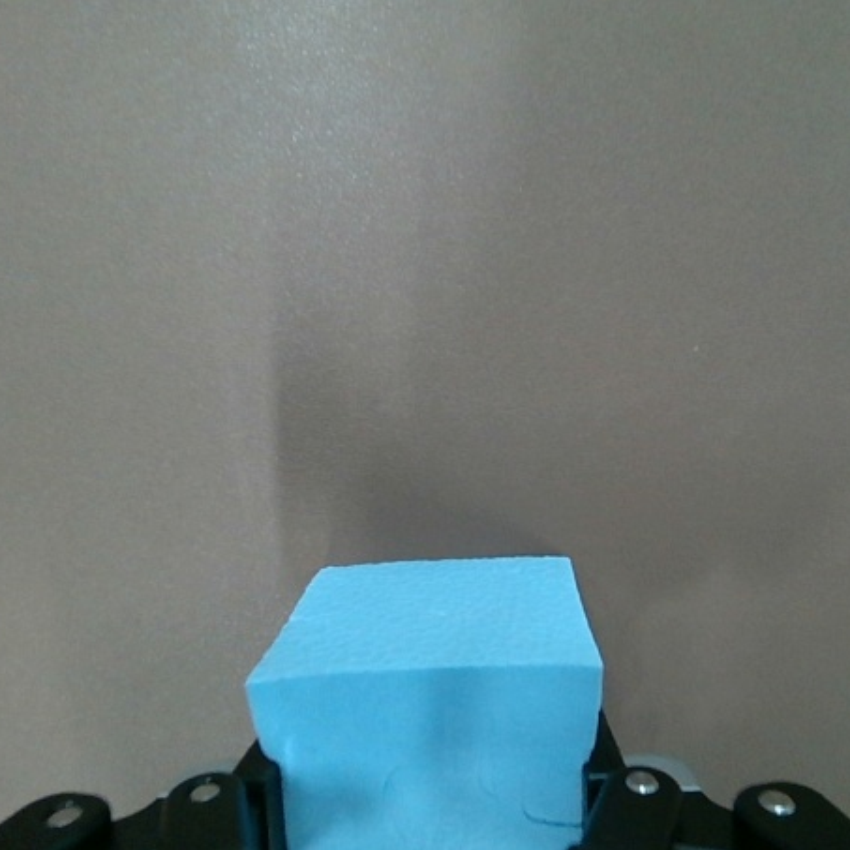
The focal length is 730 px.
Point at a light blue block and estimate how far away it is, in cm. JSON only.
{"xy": [425, 693], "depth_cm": 12.2}
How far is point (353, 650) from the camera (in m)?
0.129
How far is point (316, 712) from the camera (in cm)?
12.1
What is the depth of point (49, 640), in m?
0.179
